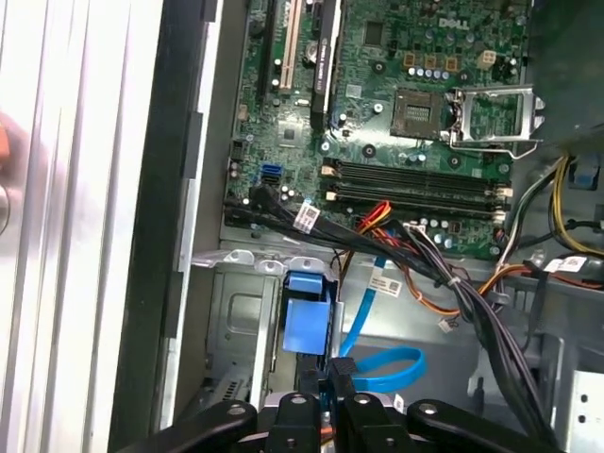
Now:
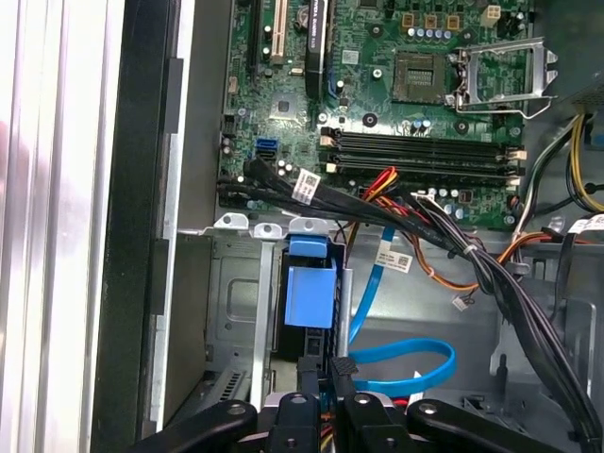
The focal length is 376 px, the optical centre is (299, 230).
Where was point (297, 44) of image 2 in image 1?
[305, 77]
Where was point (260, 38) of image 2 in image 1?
[269, 69]
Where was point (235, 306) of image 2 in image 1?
[235, 318]
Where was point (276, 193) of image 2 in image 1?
[278, 221]
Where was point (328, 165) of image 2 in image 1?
[328, 193]
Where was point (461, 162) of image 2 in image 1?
[452, 195]
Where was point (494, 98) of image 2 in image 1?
[486, 138]
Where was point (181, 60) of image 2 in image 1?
[201, 114]
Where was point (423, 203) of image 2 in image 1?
[414, 234]
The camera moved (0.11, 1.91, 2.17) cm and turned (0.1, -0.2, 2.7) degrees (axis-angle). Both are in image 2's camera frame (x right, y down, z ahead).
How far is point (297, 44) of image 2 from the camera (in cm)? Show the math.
In image 1: (305, 77)
Lens distortion: small
Corrected for the turn = (305, 77) rotated by (-0.1, 0.2, -2.7) degrees = (299, 78)
Shift in y = 78 - 44 = 34 px
Pixels from centre = 78 - 230 = -152 px
Depth = (focal length * move down - pixels from centre * move ahead) / shift = (376 * 1.91 - (-152) * 2.17) / 34 = (718.16 - (-329.84)) / 34 = 1048 / 34 = 30.8 cm
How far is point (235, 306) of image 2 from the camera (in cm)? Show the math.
In image 1: (235, 318)
Lens distortion: small
Corrected for the turn = (235, 318) rotated by (-0.1, 0.2, -2.7) degrees = (241, 322)
Shift in y = 322 - 306 = 16 px
Pixels from centre = 322 - 230 = 92 px
Depth = (focal length * move down - pixels from centre * move ahead) / shift = (376 * 1.91 - 92 * 2.17) / 16 = (718.16 - 199.64) / 16 = 518.52 / 16 = 32.4 cm
